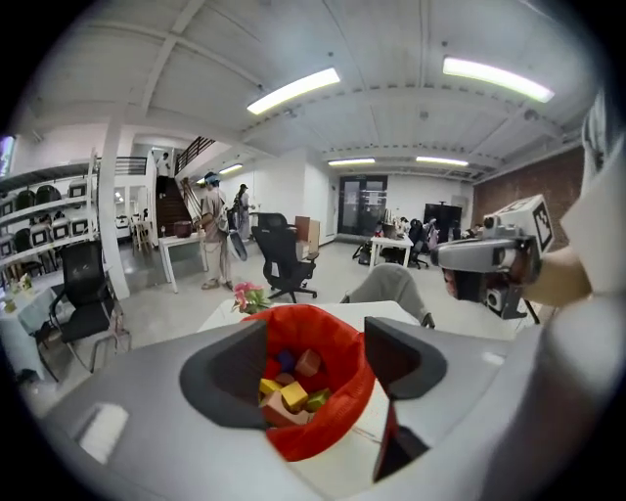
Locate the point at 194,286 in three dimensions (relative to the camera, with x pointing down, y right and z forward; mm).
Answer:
(621, -1965, 1919)

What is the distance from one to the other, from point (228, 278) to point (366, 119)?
11.717 feet

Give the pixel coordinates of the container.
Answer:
(343, 391)

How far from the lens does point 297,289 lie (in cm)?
180.4

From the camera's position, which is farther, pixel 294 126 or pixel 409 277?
pixel 294 126

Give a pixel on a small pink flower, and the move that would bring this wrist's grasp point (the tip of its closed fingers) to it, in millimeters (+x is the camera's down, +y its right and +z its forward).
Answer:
(250, 296), offset (79, -183, 252)

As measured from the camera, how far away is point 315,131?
2621 mm

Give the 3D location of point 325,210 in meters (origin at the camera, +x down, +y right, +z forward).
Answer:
(-1.225, 0.296, 4.768)

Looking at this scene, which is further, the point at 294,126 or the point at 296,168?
the point at 296,168

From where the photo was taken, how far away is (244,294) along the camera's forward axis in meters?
0.365

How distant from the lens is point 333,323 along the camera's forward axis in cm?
18.8

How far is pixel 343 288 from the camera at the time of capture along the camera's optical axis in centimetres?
226.4

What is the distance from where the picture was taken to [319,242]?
4722 millimetres

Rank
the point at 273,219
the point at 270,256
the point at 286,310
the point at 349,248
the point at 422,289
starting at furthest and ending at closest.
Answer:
the point at 349,248 → the point at 422,289 → the point at 270,256 → the point at 273,219 → the point at 286,310

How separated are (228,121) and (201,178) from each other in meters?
4.201

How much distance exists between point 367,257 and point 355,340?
3289 mm

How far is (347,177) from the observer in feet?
17.523

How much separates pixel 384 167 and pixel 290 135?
10.088ft

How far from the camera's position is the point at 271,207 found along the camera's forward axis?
4.025 m
